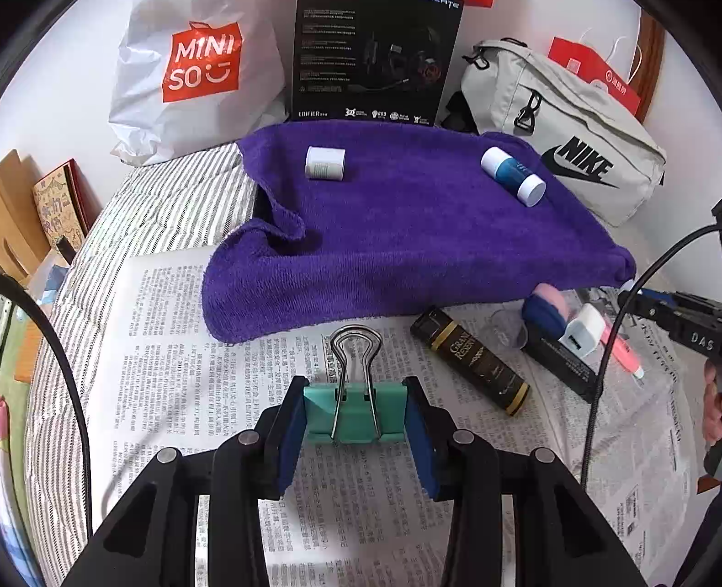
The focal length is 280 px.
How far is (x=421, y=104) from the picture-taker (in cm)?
33.2

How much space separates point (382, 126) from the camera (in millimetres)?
262

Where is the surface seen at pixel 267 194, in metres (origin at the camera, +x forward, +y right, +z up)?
(0.167, -0.060, 0.065)

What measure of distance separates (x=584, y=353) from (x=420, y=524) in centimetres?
15.7

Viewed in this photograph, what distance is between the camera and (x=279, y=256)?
0.13m

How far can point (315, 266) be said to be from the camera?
13.0cm

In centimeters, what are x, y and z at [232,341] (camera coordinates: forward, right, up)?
(13.6, -6.8, -2.5)

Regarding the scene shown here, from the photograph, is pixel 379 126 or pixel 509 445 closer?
pixel 509 445

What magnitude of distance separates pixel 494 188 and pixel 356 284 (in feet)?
0.75

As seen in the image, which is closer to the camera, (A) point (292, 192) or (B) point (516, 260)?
(B) point (516, 260)

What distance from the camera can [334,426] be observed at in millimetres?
102

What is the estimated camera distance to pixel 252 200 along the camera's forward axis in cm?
21.8

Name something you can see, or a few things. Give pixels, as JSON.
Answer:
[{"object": "white Miniso bag", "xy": [185, 82]}, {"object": "red paper bag", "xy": [592, 72]}, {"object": "black Edifier headset box", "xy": [375, 58]}]

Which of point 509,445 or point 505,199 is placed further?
point 505,199

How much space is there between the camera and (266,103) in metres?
0.28

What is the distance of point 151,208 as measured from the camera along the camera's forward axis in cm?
20.8

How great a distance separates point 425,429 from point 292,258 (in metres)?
0.09

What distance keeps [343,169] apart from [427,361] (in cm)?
17.3
